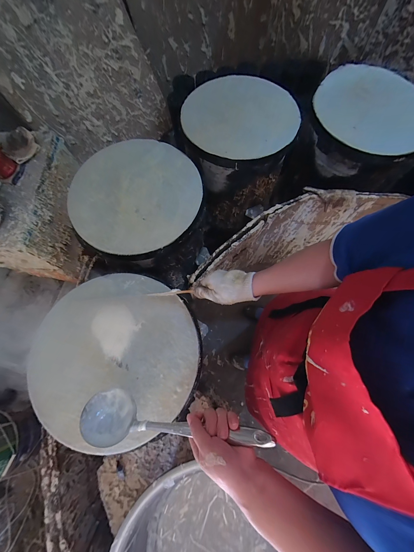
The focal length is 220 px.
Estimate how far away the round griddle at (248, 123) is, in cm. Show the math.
Opposite edges: (180, 119), (301, 119)
Real size ≈ 40.4 cm
Size in the image = 301 − 180 = 121 px
Depth = focal length × real size ÷ size in the image = 220 × 40.4 ÷ 121 = 73.5 cm
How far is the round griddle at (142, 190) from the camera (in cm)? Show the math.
Opposite edges: (67, 197), (202, 197)
Real size ≈ 38.8 cm
Size in the image = 202 − 67 = 135 px
Depth = focal length × real size ÷ size in the image = 220 × 38.8 ÷ 135 = 63.2 cm
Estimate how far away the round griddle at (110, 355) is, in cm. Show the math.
Opposite edges: (114, 273), (113, 454)
Real size ≈ 41.3 cm
Size in the image = √((114 − 113)² + (454 − 273)²) = 181 px
Depth = focal length × real size ÷ size in the image = 220 × 41.3 ÷ 181 = 50.2 cm
